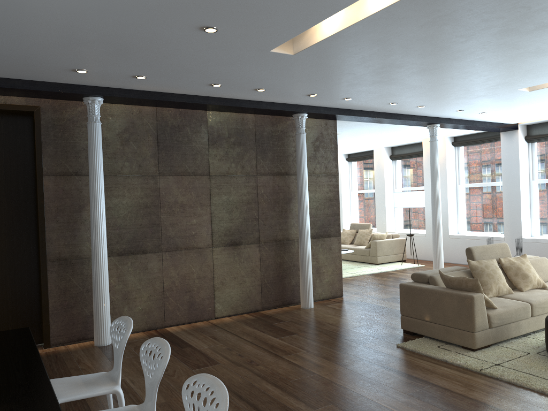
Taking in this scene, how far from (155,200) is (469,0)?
4285 millimetres

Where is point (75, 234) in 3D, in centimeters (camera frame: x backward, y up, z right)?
(-568, -35, -237)

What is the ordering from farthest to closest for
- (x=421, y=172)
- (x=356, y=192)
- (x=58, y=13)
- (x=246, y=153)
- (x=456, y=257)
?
(x=356, y=192) > (x=421, y=172) > (x=456, y=257) > (x=246, y=153) > (x=58, y=13)

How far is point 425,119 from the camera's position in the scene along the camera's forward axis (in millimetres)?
8256

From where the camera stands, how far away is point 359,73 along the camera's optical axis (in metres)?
5.30

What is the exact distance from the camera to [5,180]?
551 centimetres

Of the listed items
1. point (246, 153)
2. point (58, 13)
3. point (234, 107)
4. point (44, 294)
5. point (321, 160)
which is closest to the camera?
point (58, 13)

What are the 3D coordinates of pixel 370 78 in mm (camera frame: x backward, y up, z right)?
(-5531, 1481, 1126)

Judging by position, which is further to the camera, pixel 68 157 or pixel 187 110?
pixel 187 110

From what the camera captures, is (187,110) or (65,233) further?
(187,110)

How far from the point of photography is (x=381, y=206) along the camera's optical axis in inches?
516

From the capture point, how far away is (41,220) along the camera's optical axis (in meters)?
5.48

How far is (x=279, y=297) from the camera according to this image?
23.5 feet

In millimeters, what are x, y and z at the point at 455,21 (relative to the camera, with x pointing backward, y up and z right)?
(-3817, 1483, 1461)

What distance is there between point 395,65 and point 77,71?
328 cm

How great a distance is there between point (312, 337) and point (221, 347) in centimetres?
106

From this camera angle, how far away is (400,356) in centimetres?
478

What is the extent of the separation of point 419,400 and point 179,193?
12.9 ft

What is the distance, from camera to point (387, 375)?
14.0ft

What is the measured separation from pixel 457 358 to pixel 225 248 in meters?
3.36

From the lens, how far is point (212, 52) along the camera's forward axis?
4.36 meters

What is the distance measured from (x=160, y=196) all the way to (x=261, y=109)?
182 centimetres

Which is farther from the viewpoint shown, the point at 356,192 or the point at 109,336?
the point at 356,192
